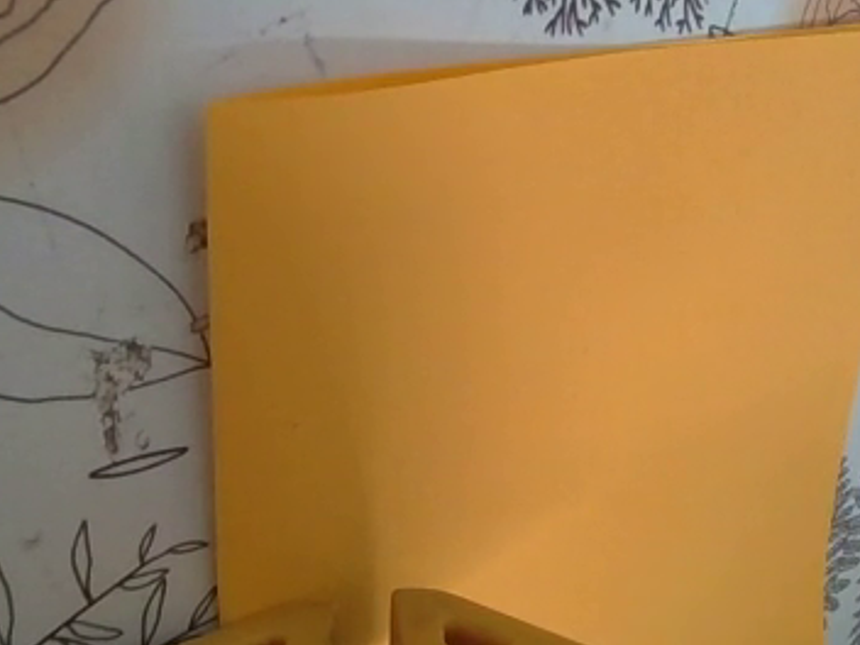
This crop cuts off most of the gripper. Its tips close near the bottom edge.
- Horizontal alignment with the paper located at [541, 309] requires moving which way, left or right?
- Right.
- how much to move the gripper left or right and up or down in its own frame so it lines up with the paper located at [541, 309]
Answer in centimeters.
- Right: 1.7 centimeters, then up: 2.9 centimeters.
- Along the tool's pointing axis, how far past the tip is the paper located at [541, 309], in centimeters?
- Around 1.4 centimeters.
